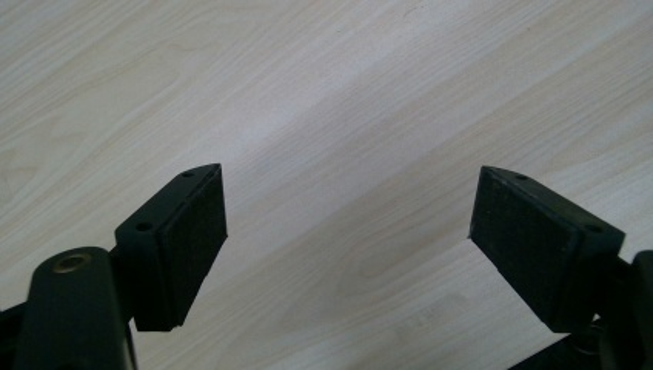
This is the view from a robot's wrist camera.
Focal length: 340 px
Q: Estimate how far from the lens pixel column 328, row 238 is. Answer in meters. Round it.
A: 0.16 m.
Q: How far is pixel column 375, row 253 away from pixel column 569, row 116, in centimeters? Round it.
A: It comes to 11 cm.
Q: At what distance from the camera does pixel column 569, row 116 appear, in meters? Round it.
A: 0.15 m, roughly.
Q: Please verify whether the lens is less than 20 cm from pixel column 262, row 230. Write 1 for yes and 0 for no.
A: 1
